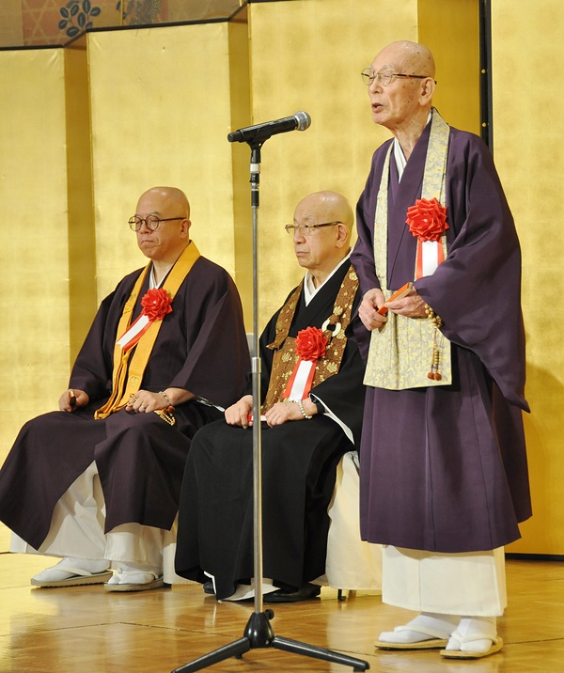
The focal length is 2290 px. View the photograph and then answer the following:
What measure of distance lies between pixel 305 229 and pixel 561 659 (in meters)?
3.33

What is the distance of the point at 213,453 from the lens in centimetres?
887

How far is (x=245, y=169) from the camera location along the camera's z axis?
1241 cm

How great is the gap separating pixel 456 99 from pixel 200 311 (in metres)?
1.70

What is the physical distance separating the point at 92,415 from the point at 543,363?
6.76ft

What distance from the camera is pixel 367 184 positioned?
7.69m

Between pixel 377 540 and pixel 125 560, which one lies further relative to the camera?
pixel 125 560

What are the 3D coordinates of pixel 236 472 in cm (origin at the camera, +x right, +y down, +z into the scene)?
(-17, 52, 876)

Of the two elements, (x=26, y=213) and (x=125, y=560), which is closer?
(x=125, y=560)

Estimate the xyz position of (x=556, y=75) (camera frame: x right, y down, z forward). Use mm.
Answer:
(1203, -1141, 10008)

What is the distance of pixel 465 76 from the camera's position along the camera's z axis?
11.0m

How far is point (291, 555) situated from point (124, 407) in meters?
1.82

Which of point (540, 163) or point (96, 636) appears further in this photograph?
point (540, 163)

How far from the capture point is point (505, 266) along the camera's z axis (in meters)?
6.95

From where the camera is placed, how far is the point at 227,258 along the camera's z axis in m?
12.2

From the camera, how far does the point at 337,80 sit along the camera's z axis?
1102 cm

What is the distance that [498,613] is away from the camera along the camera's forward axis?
6.62 m

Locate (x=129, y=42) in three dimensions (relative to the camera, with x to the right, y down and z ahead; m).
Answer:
(-0.83, -1.59, 12.37)

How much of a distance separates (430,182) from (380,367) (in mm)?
593

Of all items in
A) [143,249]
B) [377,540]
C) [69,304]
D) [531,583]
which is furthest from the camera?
[69,304]

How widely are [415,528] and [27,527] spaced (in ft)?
10.7

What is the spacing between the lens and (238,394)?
10078 mm

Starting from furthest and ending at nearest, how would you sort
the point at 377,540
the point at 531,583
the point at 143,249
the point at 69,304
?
the point at 69,304
the point at 143,249
the point at 531,583
the point at 377,540
